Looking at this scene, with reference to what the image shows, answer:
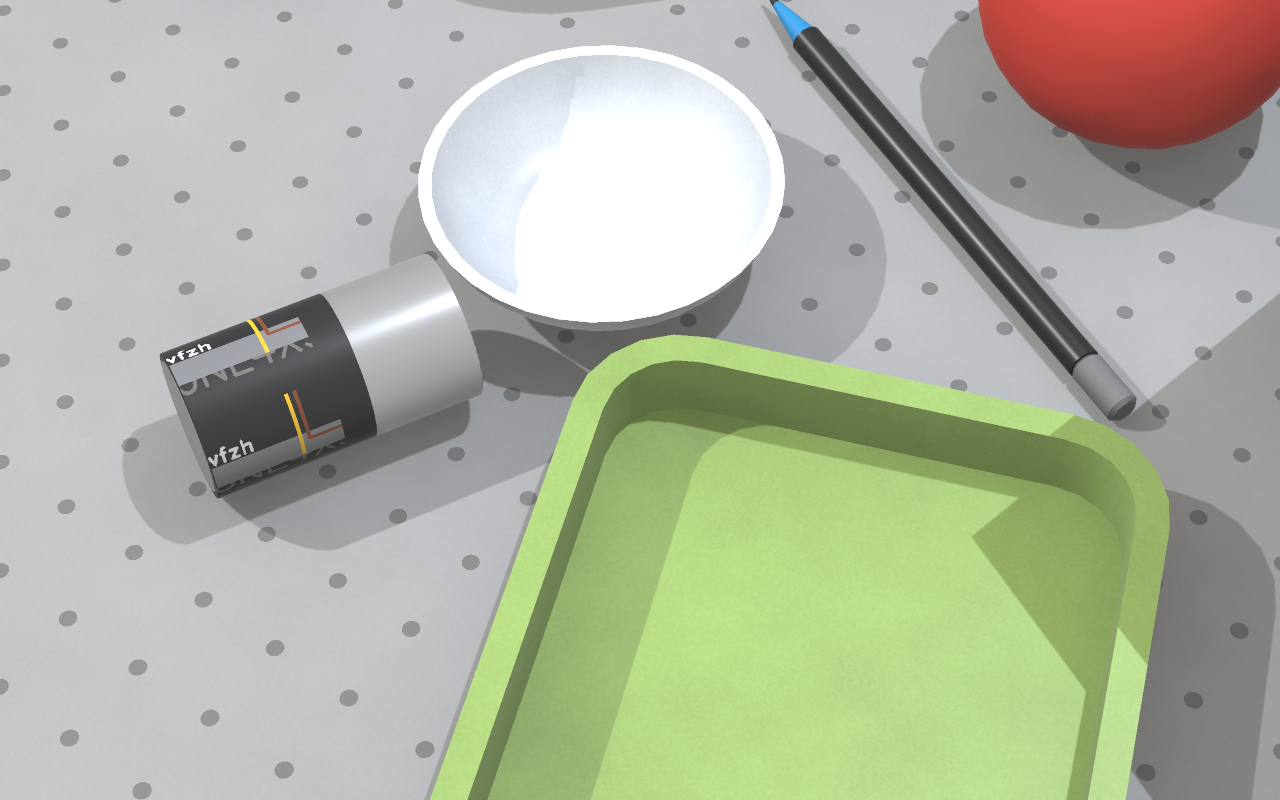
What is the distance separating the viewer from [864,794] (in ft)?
1.46

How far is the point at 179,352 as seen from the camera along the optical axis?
0.47 meters

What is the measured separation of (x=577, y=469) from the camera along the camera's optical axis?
18.49 inches

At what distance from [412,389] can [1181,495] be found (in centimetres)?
16.6

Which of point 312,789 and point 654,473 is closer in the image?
point 312,789

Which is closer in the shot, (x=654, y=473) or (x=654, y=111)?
(x=654, y=473)

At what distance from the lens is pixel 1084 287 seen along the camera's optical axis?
0.52 m

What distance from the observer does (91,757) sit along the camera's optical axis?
45.5 cm

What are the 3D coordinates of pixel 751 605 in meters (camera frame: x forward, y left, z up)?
(0.470, -0.023, -0.042)

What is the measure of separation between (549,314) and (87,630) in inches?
4.61

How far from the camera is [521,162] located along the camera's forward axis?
0.54 meters

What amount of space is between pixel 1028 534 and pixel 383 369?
14.0 cm

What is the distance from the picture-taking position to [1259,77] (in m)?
0.51

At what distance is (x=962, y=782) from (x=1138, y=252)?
146mm

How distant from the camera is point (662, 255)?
20.63 inches

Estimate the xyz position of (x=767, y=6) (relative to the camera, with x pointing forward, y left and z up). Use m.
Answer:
(0.576, -0.032, 0.099)

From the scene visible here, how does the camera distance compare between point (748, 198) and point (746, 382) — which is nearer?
point (746, 382)
